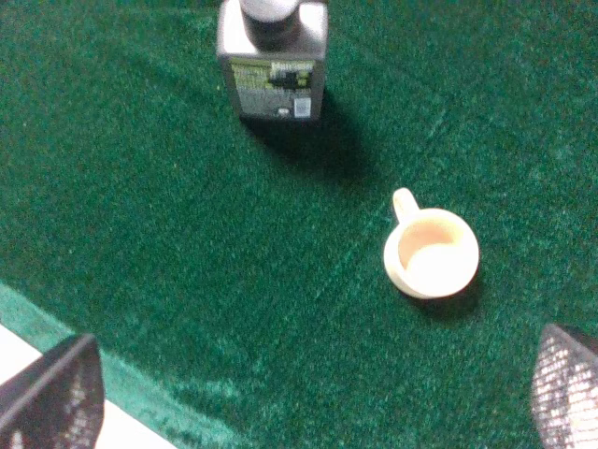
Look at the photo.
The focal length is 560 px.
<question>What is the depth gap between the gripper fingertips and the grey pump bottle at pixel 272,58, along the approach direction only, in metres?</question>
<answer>0.234</answer>
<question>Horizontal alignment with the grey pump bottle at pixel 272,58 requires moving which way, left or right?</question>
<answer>left</answer>
